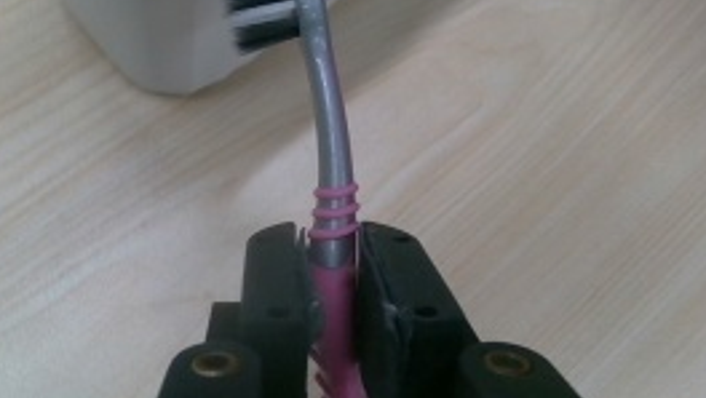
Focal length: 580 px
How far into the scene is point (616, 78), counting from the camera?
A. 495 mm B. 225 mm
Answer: B
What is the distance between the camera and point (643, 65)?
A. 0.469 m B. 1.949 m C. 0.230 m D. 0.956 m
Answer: C
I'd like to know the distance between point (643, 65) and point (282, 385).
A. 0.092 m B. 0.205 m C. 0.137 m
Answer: B
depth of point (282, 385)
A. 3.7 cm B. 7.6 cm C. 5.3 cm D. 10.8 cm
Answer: B
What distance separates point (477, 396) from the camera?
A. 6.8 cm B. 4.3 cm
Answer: A
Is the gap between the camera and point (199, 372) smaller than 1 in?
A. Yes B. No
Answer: B
